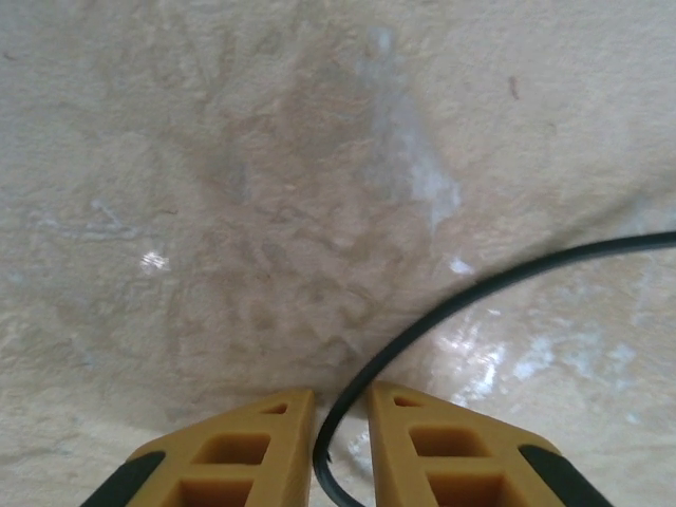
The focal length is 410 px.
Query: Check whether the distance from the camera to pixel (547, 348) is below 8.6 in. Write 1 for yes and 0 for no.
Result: 1
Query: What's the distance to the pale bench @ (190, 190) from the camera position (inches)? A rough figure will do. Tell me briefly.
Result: Maybe 3 in.
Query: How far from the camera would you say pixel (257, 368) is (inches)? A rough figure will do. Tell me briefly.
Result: Around 3 in.
